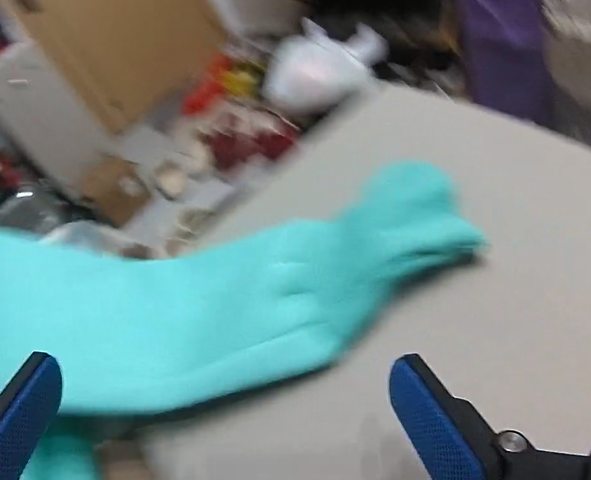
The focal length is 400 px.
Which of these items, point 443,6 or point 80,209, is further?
point 80,209

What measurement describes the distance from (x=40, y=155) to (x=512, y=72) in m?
1.373

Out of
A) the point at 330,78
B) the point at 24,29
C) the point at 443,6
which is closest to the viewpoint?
the point at 443,6

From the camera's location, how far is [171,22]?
5.336 ft

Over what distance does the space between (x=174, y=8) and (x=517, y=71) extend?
1588 mm

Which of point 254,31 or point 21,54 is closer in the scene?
point 21,54

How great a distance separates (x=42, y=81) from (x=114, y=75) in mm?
607

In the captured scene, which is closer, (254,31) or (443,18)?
(443,18)

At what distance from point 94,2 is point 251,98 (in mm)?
890

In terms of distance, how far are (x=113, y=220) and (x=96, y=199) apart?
107 mm

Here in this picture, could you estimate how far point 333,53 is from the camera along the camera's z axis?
0.944 m

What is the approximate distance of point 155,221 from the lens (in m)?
1.161

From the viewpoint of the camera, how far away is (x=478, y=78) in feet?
2.474

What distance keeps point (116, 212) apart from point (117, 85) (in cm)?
82.7

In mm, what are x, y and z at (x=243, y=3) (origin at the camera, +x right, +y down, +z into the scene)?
(-205, -1135, 1645)

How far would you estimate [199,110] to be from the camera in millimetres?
1526

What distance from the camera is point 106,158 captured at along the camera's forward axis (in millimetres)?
1266

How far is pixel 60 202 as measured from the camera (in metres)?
1.188

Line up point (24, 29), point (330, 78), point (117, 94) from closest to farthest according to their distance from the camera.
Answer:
point (330, 78) → point (24, 29) → point (117, 94)

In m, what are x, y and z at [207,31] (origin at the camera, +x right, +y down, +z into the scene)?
(-0.405, -1.052, 1.759)

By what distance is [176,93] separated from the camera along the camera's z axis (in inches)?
71.09

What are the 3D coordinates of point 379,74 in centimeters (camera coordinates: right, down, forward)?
(24.0, -43.7, 98.0)

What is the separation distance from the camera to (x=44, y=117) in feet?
3.479
